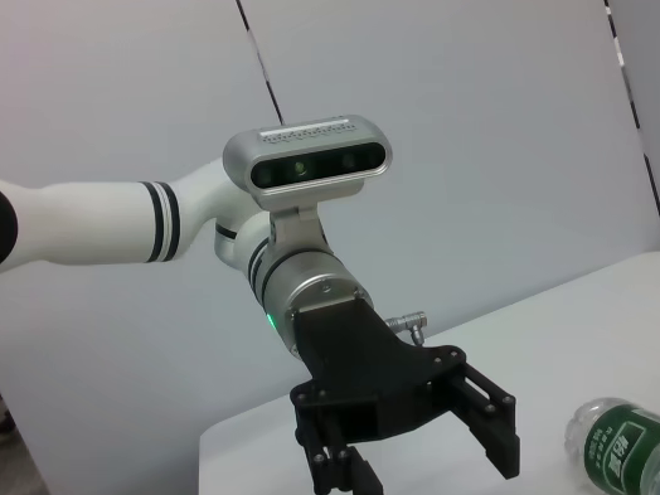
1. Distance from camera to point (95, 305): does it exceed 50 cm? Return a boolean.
True
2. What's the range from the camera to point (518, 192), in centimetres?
The camera is 92.2 cm from point (518, 192).
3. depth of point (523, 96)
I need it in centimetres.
90.2 cm, roughly.
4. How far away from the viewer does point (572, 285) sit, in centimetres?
It's about 93.1 cm away.
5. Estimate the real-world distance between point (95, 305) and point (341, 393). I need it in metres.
About 0.563 m, straight-line.
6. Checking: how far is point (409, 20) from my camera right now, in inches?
Roughly 34.2 in.
